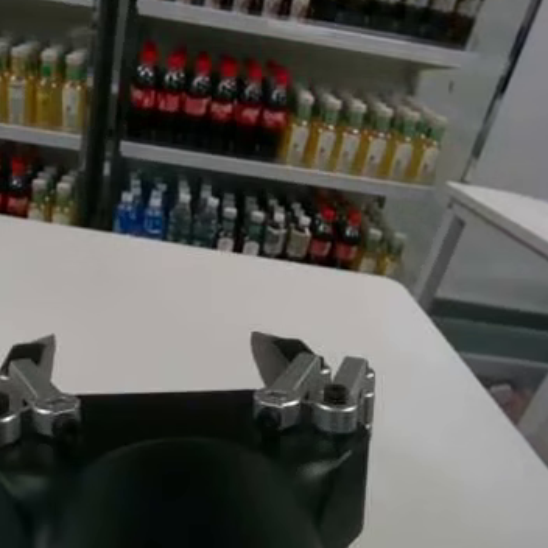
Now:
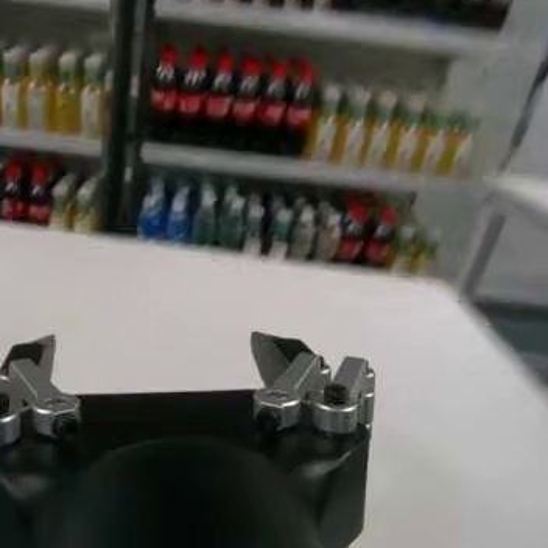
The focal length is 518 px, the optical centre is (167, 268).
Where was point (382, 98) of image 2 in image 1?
[353, 105]
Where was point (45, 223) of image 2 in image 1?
[24, 215]
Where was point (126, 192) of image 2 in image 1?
[105, 187]
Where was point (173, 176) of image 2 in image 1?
[150, 173]
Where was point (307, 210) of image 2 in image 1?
[279, 211]
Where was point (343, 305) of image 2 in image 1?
[304, 299]
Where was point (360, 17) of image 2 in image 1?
[334, 26]
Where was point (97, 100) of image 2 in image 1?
[77, 95]
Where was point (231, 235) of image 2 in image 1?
[205, 233]
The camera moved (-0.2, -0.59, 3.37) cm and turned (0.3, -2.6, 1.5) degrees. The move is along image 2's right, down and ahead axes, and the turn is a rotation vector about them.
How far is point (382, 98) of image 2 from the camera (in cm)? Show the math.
Same point in image 1: (353, 105)
Lens distortion: small
With the camera's turn undone = (353, 105) rotated by (-0.3, 2.6, -1.5) degrees = (375, 100)
Shift in x = 375 - 382 = -7 px, too small to triangulate
Depth ≈ 131.5 cm
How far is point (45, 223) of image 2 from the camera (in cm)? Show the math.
Same point in image 1: (24, 215)
Lens distortion: small
With the camera's turn undone = (24, 215) rotated by (-0.3, 2.6, -1.5) degrees = (48, 222)
Shift in x = 48 - 45 = 3 px, too small to triangulate
Depth ≈ 148.2 cm
